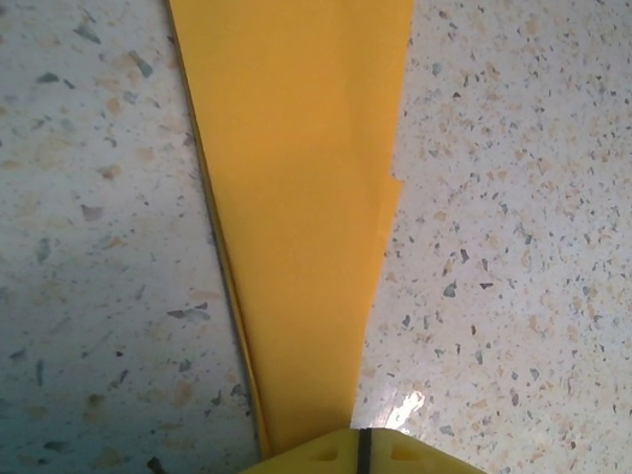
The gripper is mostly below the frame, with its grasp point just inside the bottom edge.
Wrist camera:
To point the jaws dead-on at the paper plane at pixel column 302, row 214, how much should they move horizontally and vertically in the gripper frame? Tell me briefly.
Roughly 0.5 inches to the left and 1.7 inches up.

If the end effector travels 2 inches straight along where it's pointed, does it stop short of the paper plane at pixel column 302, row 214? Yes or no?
no

